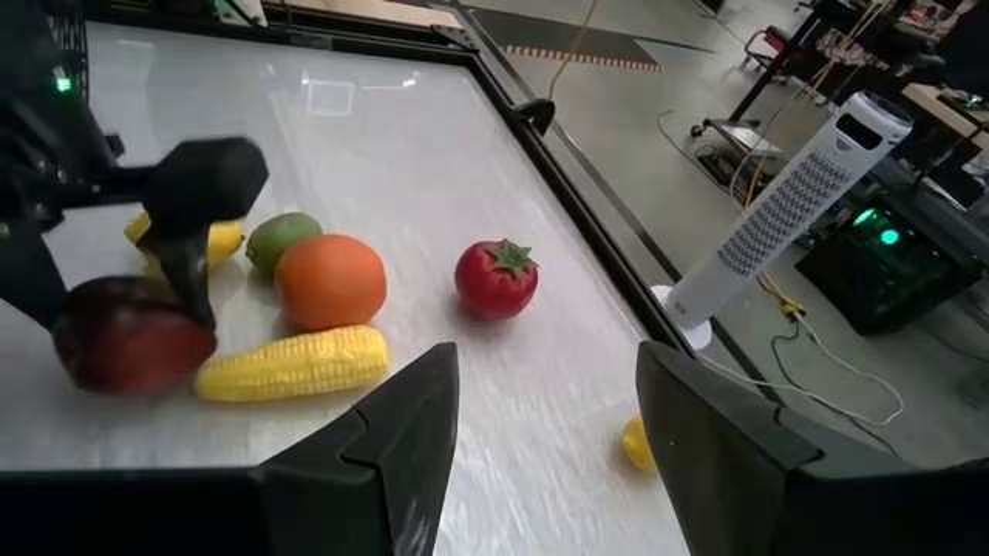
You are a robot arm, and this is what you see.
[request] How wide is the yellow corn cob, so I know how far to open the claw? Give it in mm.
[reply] Maybe 40 mm.
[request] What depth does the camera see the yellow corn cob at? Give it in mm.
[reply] The depth is 317 mm.
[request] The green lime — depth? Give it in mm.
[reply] It's about 373 mm away.
